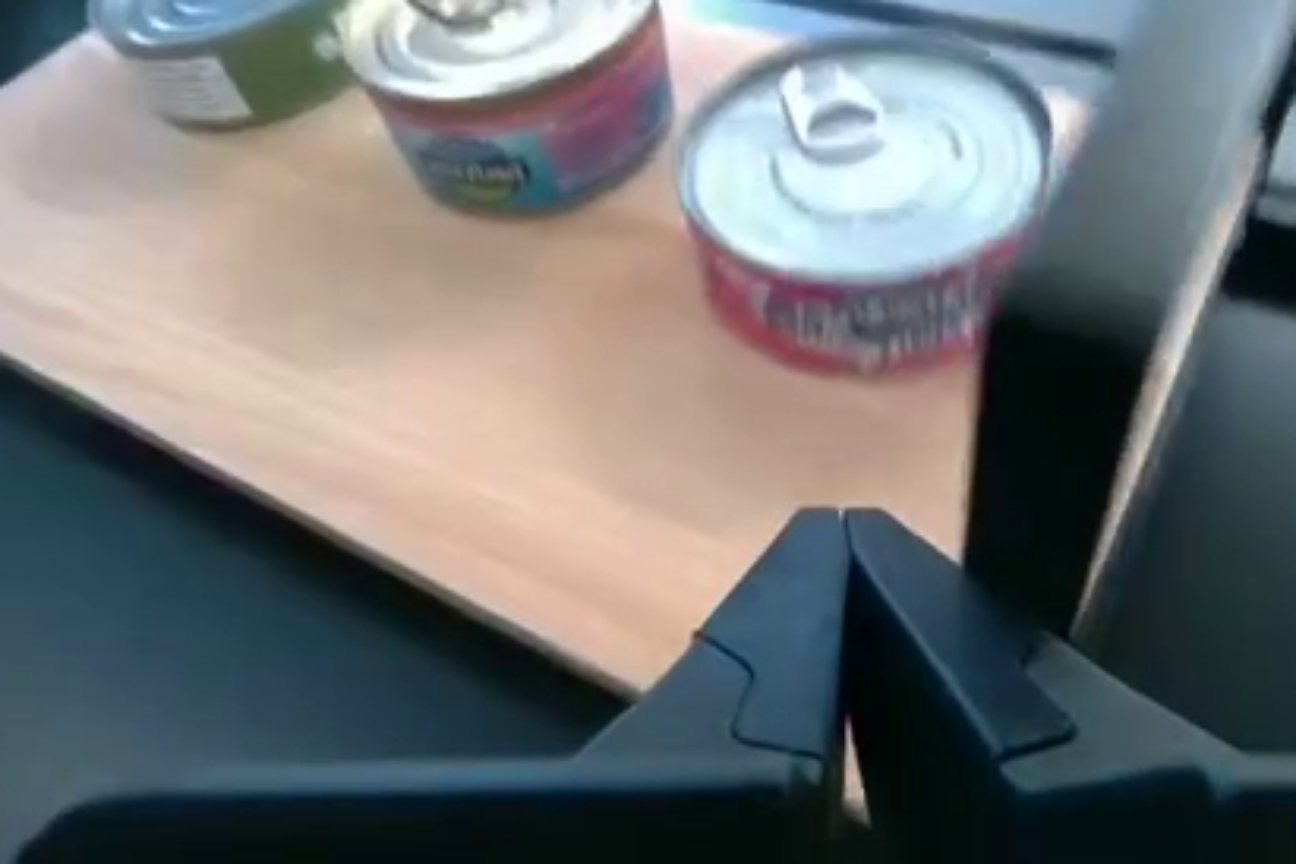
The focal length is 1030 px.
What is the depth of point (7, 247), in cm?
30.2
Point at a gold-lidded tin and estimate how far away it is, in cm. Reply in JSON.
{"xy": [512, 64], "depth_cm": 25.3}
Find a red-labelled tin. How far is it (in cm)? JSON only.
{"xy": [868, 206], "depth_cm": 21.9}
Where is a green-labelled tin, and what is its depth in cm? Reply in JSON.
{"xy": [228, 20], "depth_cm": 30.3}
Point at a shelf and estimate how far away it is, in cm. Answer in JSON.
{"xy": [329, 405], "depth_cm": 24.6}
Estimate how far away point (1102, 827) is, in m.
0.046
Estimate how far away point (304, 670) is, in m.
0.250
